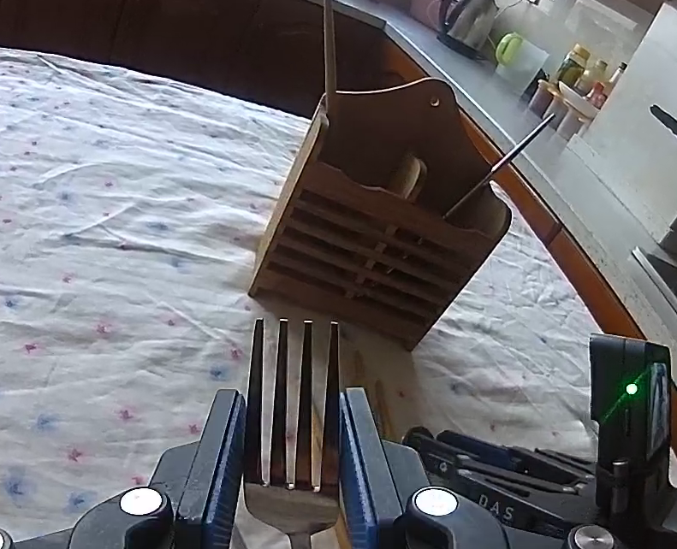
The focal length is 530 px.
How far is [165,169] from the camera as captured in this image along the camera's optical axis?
0.451 metres

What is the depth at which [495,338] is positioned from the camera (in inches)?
19.38

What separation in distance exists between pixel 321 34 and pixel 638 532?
146.3 centimetres

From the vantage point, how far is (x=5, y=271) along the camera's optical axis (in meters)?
0.291

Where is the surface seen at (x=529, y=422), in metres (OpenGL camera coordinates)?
(0.166, -0.126, -0.422)

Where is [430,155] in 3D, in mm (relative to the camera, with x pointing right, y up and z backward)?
(69, 89, -386)

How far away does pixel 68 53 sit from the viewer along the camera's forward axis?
1.238m

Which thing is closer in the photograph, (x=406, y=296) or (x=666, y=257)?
(x=406, y=296)

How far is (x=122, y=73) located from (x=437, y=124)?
0.387 m

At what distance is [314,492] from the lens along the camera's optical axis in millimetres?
112

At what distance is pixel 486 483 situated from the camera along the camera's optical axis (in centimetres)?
23.2

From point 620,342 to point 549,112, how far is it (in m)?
1.239

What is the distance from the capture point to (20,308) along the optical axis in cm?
27.8

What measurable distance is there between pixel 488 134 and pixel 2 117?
846 mm

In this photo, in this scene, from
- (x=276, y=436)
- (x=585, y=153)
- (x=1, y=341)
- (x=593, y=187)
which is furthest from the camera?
(x=585, y=153)

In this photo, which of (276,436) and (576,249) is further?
(576,249)

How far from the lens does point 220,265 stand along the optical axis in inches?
15.43

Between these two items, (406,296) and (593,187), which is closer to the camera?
(406,296)

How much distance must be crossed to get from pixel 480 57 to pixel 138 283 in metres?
1.603

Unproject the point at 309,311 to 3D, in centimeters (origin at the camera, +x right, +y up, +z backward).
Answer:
(-2.2, -2.8, -39.8)

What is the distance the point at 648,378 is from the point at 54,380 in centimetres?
29.9

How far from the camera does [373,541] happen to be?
7.5 cm

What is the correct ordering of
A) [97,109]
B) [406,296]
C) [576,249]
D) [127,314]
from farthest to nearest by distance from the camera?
[576,249] → [97,109] → [406,296] → [127,314]
